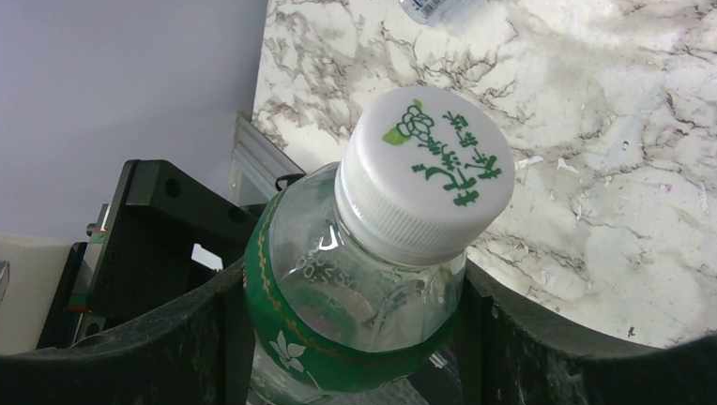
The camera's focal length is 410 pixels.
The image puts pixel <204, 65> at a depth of 63.7cm.
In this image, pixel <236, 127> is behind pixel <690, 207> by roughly 48.2cm.
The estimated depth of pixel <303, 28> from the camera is 53.8cm.
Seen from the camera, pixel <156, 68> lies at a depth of 59.9cm.
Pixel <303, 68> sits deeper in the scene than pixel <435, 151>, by 47.0cm.
